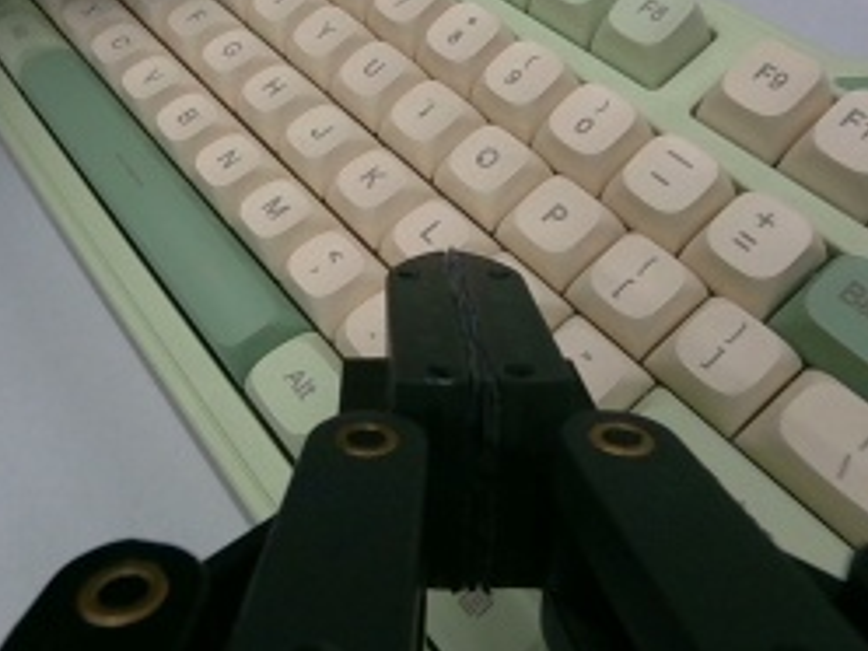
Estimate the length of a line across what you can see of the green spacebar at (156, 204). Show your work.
Physical span: about 1.6 cm
Endpoints: (127, 229), (183, 182)
Apparent span = sqrt((183 - 127)^2 + (229 - 182)^2) = 73 px
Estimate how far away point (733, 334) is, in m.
0.123
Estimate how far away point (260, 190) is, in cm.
16.1
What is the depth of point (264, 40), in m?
0.195
